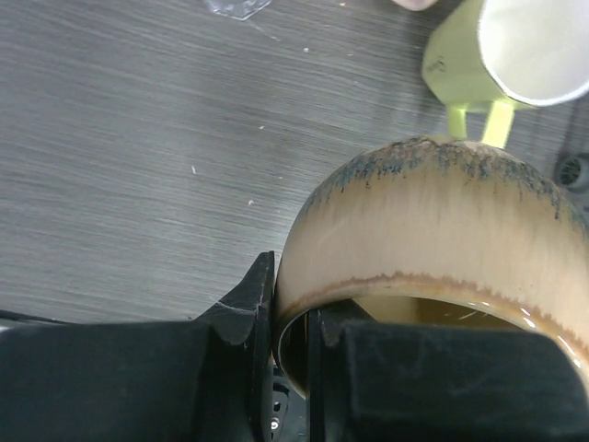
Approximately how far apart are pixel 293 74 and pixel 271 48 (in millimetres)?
27

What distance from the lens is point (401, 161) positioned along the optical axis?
3.78 inches

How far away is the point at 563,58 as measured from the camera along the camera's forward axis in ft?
0.728

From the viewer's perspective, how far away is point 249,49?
0.294 meters

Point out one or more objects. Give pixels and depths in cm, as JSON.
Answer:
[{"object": "mug", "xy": [433, 231], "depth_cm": 8.1}]

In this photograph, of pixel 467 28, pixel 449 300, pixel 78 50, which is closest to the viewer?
pixel 449 300

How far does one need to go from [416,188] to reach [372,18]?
10.28 inches

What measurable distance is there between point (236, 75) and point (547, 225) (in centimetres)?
27.0

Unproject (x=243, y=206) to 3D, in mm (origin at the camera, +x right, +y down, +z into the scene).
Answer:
(-45, -14, 322)

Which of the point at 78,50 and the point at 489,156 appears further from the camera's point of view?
the point at 78,50

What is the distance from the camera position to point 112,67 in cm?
29.3

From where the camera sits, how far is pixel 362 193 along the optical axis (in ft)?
0.309

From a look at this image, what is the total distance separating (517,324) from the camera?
2.92 inches

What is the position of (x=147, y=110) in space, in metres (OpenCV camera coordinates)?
(-0.123, -0.094, 0.301)

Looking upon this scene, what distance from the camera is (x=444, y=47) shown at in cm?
23.7

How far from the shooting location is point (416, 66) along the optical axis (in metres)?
0.302

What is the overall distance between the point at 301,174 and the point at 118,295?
0.203 m

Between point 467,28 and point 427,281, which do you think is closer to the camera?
point 427,281
